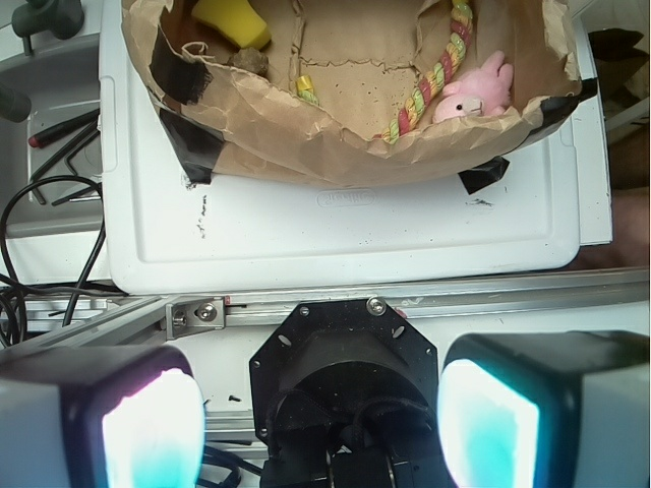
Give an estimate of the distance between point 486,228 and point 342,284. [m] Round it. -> About 0.13 m apart.
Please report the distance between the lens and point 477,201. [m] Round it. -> Roughly 0.28 m from the viewpoint.
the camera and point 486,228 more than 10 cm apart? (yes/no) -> yes
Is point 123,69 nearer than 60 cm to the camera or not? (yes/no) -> yes
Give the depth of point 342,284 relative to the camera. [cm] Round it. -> Around 28 cm.
